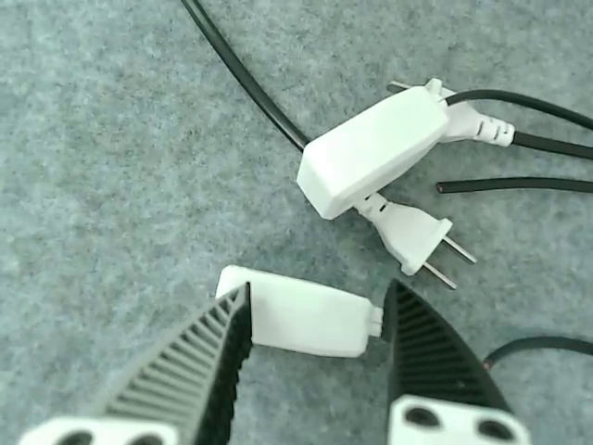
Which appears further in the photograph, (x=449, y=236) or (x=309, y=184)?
(x=449, y=236)

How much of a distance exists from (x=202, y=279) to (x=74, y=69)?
9.2 cm

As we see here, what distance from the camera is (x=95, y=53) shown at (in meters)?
0.16

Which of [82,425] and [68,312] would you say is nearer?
[82,425]

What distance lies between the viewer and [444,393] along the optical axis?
8.4 cm

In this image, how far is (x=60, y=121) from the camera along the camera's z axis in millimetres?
154

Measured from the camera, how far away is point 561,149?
0.18m

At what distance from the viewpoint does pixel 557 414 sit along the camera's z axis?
0.17 m

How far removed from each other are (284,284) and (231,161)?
0.188ft

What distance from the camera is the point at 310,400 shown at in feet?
0.50

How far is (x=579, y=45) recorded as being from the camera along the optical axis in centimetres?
19.2

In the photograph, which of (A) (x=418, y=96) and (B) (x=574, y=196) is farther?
(B) (x=574, y=196)

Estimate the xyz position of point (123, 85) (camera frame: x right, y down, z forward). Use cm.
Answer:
(-6.5, -5.2, 15.9)

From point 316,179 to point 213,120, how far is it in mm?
54

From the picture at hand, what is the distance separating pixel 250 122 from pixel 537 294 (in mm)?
137

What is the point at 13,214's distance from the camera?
0.15 metres

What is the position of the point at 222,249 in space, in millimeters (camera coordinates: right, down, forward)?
(-27, 10, 157)
